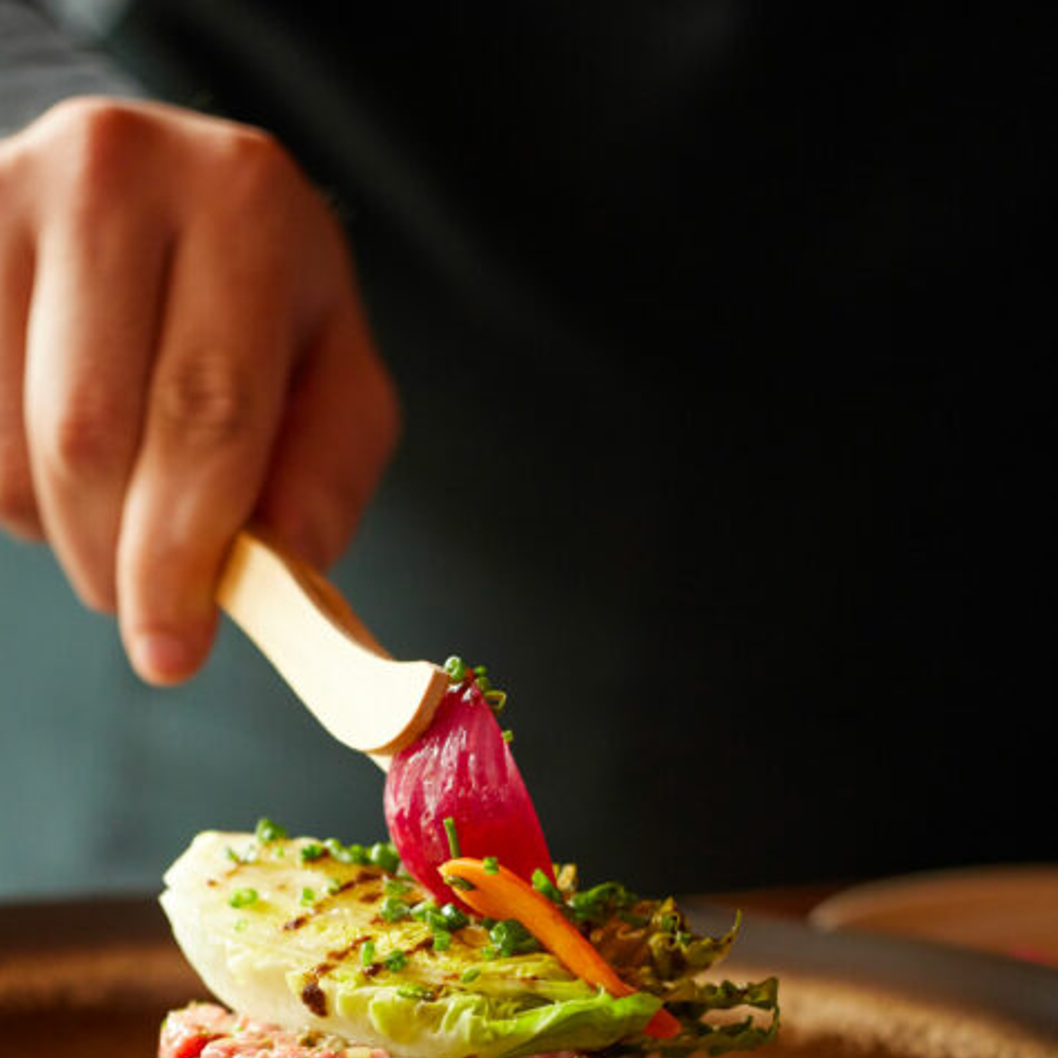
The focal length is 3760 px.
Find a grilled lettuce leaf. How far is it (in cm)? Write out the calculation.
Location: (430, 958)
Endpoints: (163, 903), (774, 1023)
Size in the image = √((774 - 163)² + (1023 - 903)²) = 623 px
True size ≈ 10.6 cm
Depth = focal length · true size / size in the image = 3760 · 10.6 / 623 = 64.0 cm
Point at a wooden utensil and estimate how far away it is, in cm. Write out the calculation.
Location: (326, 651)
Endpoints: (228, 557), (415, 738)
Size in the image = √((415 - 228)² + (738 - 557)²) = 260 px
True size ≈ 5.0 cm
Depth = focal length · true size / size in the image = 3760 · 5.0 / 260 = 72.3 cm
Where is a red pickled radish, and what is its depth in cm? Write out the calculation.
Location: (462, 796)
Endpoints: (451, 689), (451, 896)
Size in the image = 896 - 689 = 207 px
True size ≈ 3.7 cm
Depth = focal length · true size / size in the image = 3760 · 3.7 / 207 = 67.2 cm
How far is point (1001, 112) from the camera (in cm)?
98.9
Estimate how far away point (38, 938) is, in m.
0.768
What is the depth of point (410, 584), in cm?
102.7
